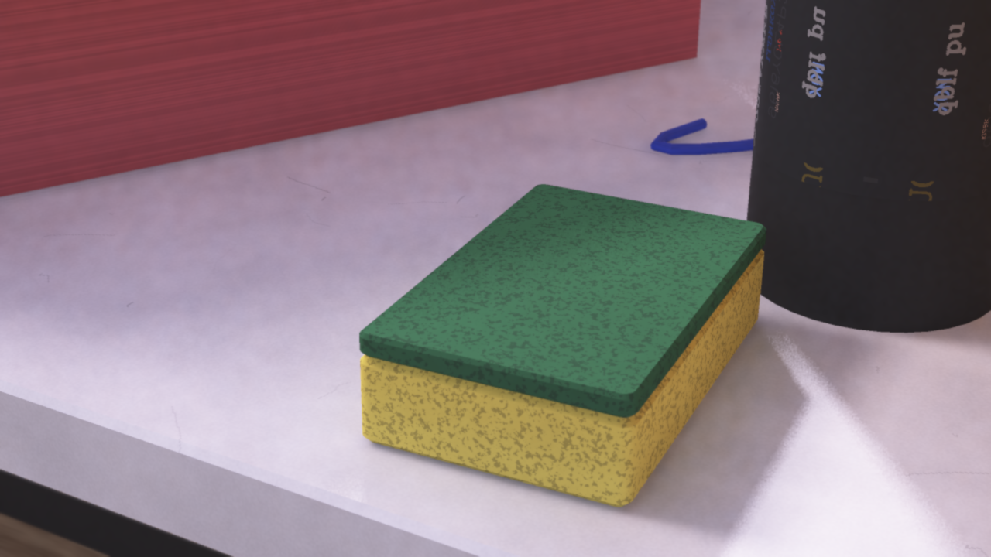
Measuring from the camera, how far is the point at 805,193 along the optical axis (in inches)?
16.31

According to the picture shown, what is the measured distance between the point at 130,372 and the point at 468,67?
0.774 ft

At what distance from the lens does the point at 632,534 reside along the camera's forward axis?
0.33m

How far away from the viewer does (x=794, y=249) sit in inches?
16.66

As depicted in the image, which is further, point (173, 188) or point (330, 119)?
point (330, 119)

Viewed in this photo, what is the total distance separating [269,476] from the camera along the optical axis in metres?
0.35

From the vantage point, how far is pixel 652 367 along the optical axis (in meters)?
0.34

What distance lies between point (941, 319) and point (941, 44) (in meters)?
0.08

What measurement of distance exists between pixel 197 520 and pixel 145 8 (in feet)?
0.68

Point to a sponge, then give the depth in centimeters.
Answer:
(564,341), 34.8 centimeters

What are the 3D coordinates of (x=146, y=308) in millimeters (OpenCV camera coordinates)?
(-100, 9, 428)

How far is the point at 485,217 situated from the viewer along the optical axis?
1.609 ft

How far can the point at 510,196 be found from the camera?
1.664 feet

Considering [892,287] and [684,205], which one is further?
[684,205]

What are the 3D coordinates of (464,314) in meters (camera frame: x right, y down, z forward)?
(-0.007, 0.009, 0.360)

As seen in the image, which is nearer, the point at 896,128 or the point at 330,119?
the point at 896,128

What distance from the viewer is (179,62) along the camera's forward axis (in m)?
0.52

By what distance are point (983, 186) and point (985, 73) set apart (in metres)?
0.03
